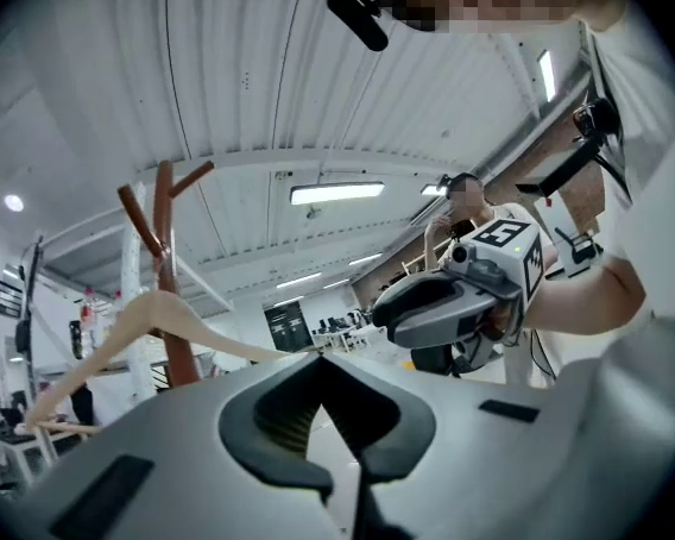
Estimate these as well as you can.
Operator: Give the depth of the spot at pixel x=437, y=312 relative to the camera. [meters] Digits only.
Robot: 0.13
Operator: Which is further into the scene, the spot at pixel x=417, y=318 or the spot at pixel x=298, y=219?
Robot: spot at pixel x=298, y=219
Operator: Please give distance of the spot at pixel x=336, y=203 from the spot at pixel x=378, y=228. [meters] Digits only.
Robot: 1.90
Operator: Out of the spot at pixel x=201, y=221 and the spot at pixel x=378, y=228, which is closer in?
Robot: spot at pixel x=201, y=221
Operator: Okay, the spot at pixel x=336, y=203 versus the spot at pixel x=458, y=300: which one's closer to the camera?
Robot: spot at pixel x=458, y=300
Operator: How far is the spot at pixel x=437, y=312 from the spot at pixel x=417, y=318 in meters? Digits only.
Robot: 0.02
